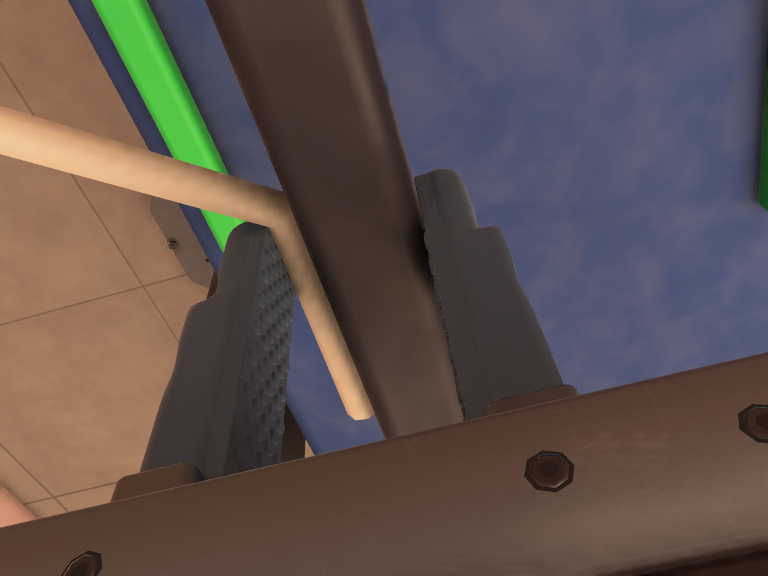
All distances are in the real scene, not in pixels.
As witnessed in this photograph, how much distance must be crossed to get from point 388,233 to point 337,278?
0.016 meters

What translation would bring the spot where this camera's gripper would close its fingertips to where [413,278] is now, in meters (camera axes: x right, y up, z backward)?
(0.014, -0.012, 0.017)

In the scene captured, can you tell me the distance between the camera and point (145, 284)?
1.391 metres

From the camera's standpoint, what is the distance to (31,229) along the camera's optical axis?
129.2 centimetres

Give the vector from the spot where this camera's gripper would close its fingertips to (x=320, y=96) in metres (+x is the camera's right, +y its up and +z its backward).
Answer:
(-0.003, 0.020, 0.042)

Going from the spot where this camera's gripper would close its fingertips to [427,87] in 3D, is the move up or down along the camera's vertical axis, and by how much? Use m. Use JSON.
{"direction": "up", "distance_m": 0.119}

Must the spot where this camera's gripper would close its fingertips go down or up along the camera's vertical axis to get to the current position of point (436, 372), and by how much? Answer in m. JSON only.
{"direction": "down", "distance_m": 0.035}

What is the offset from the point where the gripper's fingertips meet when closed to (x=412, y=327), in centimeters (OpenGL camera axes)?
(1.4, -2.3, 0.9)

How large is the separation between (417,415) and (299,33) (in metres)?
0.098

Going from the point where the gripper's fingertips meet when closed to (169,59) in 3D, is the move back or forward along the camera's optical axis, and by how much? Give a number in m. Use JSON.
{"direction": "forward", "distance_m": 0.229}

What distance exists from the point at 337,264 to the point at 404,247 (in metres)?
0.015

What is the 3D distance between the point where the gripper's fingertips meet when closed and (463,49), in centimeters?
29.3

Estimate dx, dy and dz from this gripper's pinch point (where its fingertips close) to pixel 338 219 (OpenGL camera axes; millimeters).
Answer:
(-1, 0, 27)

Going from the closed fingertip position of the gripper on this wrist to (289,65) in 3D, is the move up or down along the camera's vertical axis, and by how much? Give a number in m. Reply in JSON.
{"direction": "up", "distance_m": 0.024}

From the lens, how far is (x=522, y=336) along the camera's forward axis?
3.73 inches

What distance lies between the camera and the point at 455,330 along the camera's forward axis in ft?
0.330

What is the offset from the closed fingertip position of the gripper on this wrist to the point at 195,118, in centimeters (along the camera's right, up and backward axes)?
(-11.3, 9.5, -24.9)

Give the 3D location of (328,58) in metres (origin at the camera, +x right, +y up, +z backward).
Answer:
(-0.010, 0.039, -0.108)

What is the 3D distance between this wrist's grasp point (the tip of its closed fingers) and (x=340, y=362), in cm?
3.6

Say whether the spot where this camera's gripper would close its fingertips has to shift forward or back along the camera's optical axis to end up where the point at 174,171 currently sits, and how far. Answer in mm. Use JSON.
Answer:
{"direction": "back", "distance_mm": 21}
